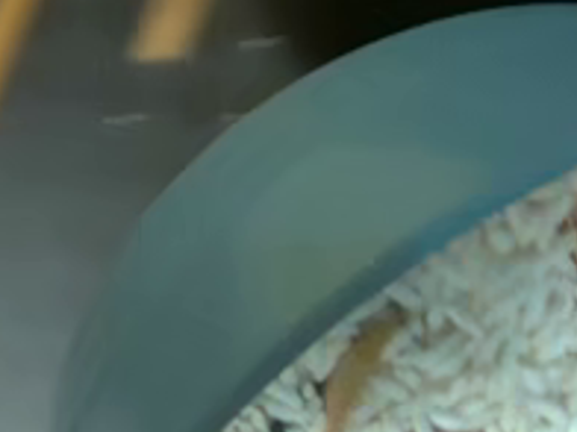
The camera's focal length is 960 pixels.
Q1. What's the 3D distance pixel column 222, row 51 to pixel column 313, row 57 in cm?
A1. 1.9 cm

Q2. Depth to pixel column 222, row 51, please. (Unit: cm)
A2. 21.3 cm

Q3. Report the depth value at pixel column 104, row 10. (Unit: cm)
A3. 20.7 cm

Q4. distance from camera to pixel column 172, row 39 in cm?
A4. 21.1 cm

Q5. Please report the distance between the lens and pixel column 175, row 48. (Unit: cm)
A5. 21.1 cm

Q6. Between pixel column 172, row 39 and pixel column 104, row 10, what's the distance in cm?
A6. 1.6 cm

Q7. Estimate the distance between the camera and pixel column 13, row 386. (Unit: cm)
A7. 22.6 cm

Q8. Estimate, in the real 3D scene, the distance from pixel column 175, row 48 to pixel column 154, row 16. (Unit: cm)
A8. 0.8 cm

